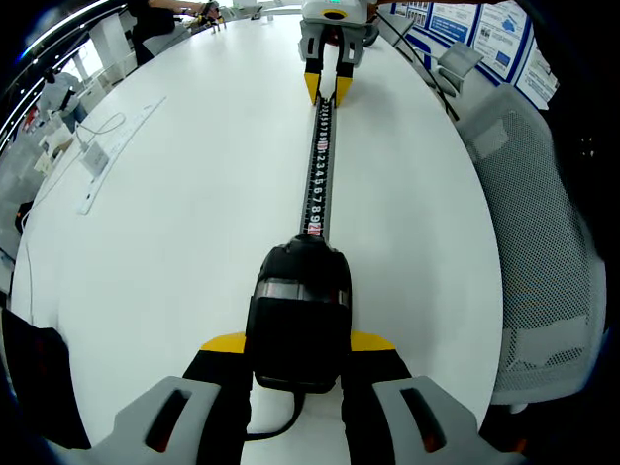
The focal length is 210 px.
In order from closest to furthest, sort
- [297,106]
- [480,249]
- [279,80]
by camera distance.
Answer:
1. [480,249]
2. [297,106]
3. [279,80]

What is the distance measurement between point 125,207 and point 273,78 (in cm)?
33.2

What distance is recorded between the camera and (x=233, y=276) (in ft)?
0.543

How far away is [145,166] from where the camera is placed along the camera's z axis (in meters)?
0.218

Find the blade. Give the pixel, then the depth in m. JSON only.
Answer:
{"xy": [318, 168], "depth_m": 0.206}

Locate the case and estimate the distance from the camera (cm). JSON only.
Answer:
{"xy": [299, 314], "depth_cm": 7.6}

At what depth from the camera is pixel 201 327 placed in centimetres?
14.6

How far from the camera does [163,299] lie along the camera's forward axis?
0.152m

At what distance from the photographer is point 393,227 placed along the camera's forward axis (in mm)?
191

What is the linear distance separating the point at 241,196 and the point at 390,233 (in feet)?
0.489

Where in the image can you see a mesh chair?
(541, 243)

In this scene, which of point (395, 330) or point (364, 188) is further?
point (364, 188)

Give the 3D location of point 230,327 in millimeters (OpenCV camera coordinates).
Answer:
(-64, 77, 148)

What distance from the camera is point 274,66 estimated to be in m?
0.342

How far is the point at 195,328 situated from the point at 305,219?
13.7cm

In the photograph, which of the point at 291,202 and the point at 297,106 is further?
the point at 297,106

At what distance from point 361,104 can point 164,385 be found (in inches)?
14.59

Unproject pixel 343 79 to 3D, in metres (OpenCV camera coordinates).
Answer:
(0.047, -0.207, 0.226)

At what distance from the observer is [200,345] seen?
0.456 ft

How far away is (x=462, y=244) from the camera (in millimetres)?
187
